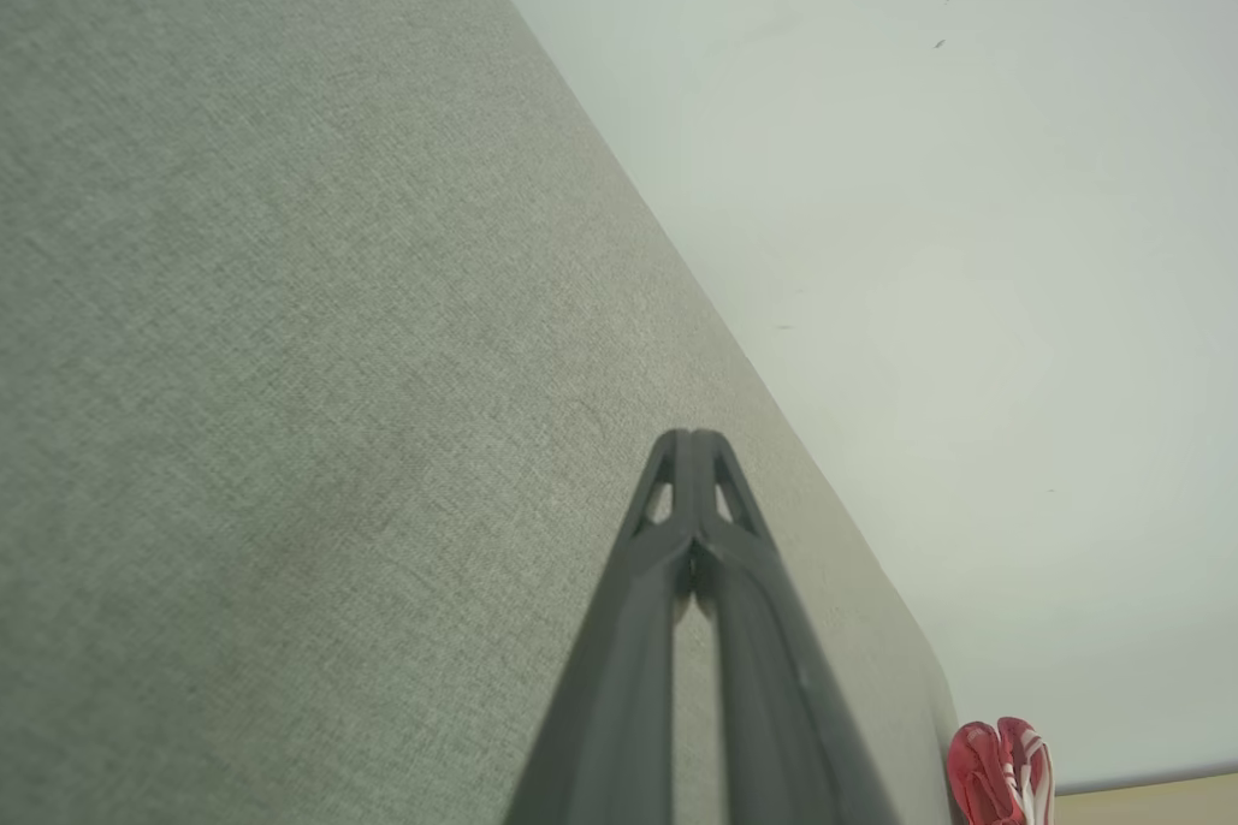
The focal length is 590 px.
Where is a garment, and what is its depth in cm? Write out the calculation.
Location: (1000, 777)
Edge pixels: (950, 780), (1052, 776)
Size in pixels = √((1052 − 950)² + (780 − 776)²) = 102 px
Real size ≈ 8.4 cm
Distance = focal length × real size ÷ size in pixels = 590 × 8.4 ÷ 102 = 48.6 cm
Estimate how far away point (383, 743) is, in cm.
15.0
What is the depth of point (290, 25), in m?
0.20
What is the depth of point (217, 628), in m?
0.13
